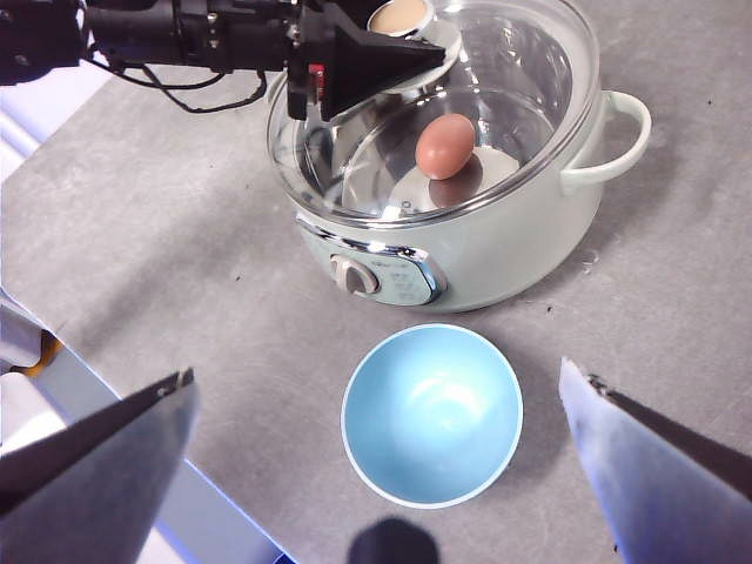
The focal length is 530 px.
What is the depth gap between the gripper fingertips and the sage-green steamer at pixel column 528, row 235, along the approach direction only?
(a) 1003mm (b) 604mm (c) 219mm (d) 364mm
c
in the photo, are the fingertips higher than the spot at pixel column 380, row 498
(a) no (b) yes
b
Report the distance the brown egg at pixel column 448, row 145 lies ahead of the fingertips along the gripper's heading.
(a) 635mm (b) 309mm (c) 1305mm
b
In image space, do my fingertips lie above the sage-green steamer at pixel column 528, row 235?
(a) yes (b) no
b
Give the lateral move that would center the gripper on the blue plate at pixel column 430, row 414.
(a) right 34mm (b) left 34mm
a
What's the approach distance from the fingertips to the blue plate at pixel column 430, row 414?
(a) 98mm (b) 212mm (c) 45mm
b
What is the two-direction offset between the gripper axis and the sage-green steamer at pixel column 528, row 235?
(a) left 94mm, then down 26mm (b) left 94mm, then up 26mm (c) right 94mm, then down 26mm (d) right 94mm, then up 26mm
c
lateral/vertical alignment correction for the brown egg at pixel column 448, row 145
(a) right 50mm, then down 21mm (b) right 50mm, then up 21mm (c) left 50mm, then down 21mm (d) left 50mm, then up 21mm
b
